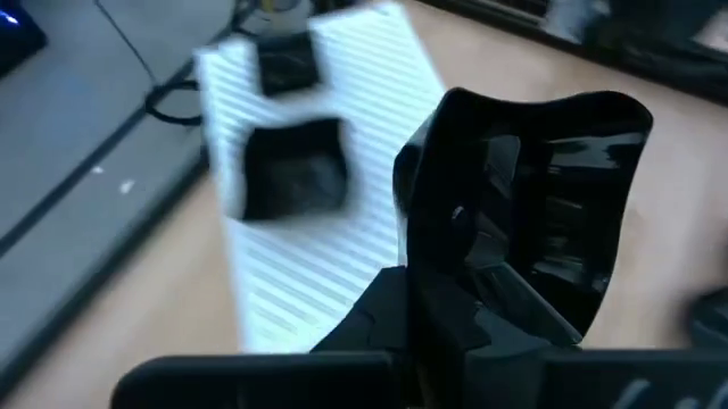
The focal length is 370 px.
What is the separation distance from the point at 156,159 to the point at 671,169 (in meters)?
1.665

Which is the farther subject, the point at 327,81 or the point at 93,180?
the point at 93,180

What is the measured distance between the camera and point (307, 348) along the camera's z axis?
0.811 ft

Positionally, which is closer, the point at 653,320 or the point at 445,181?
the point at 445,181

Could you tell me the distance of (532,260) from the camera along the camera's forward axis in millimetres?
145

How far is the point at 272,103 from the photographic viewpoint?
1.117 feet

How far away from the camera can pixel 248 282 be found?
0.268m

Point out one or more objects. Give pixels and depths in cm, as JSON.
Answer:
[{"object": "small square glossy black plate", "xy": [527, 215], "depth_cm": 14.6}]

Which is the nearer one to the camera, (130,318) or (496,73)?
(130,318)

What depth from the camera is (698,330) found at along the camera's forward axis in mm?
345

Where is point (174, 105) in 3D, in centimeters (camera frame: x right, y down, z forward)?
(-88.0, -47.3, 167.4)

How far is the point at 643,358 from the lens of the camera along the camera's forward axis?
0.035m

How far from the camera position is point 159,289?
0.413m

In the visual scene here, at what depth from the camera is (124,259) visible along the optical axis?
43.0 cm

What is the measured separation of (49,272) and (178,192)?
4.146ft

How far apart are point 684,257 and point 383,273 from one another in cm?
45.8

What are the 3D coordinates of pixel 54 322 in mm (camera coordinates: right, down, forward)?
(-345, 126, 402)

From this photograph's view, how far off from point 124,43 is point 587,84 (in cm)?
216.2
